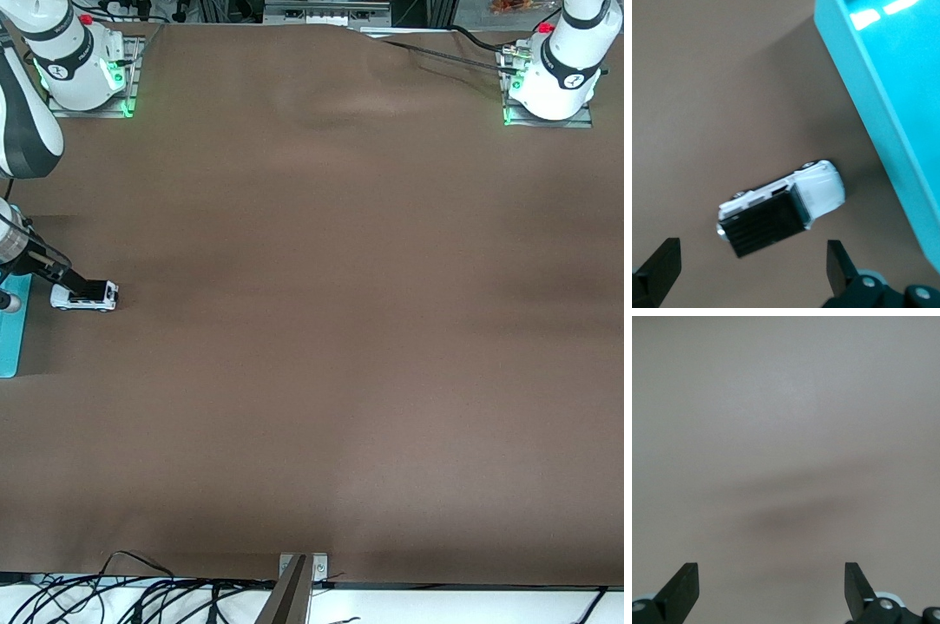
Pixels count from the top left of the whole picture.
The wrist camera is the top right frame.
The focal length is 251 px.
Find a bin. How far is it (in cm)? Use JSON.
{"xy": [900, 107], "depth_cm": 25.3}
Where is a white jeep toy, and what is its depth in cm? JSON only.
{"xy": [784, 212], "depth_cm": 22.7}
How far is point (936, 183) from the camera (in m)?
0.264
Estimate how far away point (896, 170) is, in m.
0.216
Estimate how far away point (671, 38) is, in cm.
25.0
